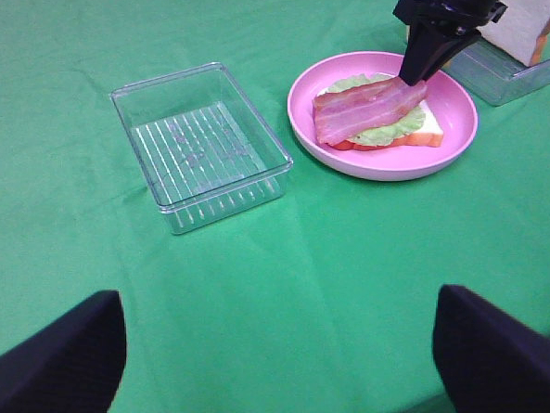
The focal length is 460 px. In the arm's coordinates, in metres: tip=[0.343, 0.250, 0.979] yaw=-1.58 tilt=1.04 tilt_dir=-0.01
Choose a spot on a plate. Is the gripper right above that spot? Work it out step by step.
Plate: at (398, 163)
Where the gripper would land: below the picture
Gap right in the picture ~ 0.136 m
Gap up in the picture ~ 0.290 m
Picture right, in the arm's axes = (cos(yaw), sin(yaw)) = (cos(-1.58), sin(-1.58)) = (-0.009, -1.000)
Picture up, in the arm's axes = (-sin(yaw), cos(yaw)) = (1.000, -0.009)
Move = gap right * picture right + gap up * picture up = 0.136 * (-0.009, -1.000) + 0.290 * (1.000, -0.009) = (0.289, -0.139) m
New position = tip + move = (0.343, 0.250) + (0.289, -0.139) = (0.632, 0.111) m
Distance to move = sqrt(0.289**2 + (-0.139)**2) = 0.321 m
Lined up (within 0.02 m)? 0.321 >= 0.02, so no
